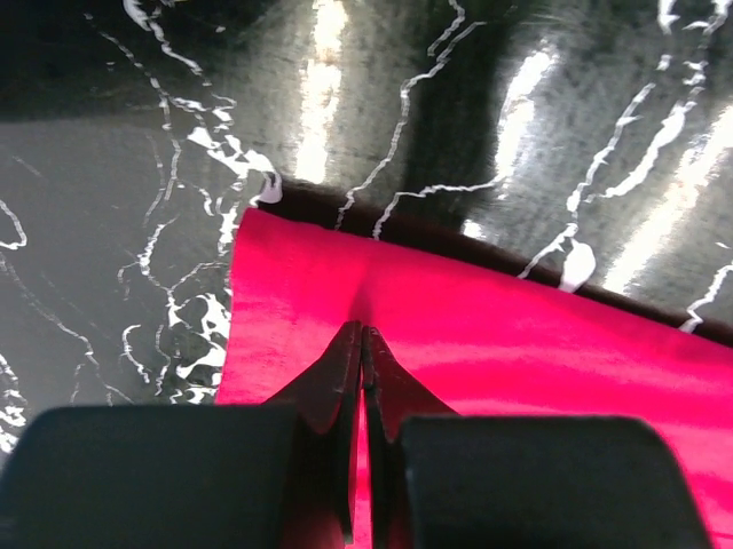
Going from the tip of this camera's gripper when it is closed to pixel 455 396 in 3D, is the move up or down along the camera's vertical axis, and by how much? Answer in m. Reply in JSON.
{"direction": "down", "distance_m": 0.025}

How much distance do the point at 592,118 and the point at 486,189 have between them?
31mm

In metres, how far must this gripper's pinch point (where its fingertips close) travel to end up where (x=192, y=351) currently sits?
0.09

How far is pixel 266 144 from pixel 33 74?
0.07 meters

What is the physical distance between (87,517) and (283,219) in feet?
0.38

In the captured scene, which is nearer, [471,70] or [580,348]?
[471,70]

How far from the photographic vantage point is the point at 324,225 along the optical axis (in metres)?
0.14

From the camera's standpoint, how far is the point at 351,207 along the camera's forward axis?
136 millimetres

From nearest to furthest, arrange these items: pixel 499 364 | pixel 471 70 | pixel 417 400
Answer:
pixel 417 400 → pixel 471 70 → pixel 499 364

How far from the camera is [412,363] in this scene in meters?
0.16

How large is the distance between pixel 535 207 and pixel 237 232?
88 millimetres

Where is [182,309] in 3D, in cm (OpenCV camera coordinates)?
(-7.3, 1.2, 17.6)

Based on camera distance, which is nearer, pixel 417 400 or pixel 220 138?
pixel 417 400

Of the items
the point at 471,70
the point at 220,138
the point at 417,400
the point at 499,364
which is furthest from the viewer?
the point at 499,364

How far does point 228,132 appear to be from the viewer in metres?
0.13

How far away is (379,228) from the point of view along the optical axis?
0.457 feet

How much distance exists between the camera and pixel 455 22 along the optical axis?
0.335ft

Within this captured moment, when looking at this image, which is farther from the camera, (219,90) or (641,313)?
(641,313)

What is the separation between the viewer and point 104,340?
0.20m

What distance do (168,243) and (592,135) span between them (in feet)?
0.45

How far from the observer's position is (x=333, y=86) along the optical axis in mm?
115

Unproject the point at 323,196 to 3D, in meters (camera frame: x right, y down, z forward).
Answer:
(-0.013, -0.025, 0.135)

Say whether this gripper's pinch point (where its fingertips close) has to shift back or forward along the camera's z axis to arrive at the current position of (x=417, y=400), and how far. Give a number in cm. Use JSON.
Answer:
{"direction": "back", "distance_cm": 6.5}

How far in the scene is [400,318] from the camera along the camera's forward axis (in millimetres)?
148

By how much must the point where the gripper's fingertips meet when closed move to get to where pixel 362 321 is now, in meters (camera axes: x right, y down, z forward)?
(0.000, -0.005, 0.002)

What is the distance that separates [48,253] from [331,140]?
0.12 m

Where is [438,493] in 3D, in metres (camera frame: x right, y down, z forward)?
(0.005, 0.016, 0.032)
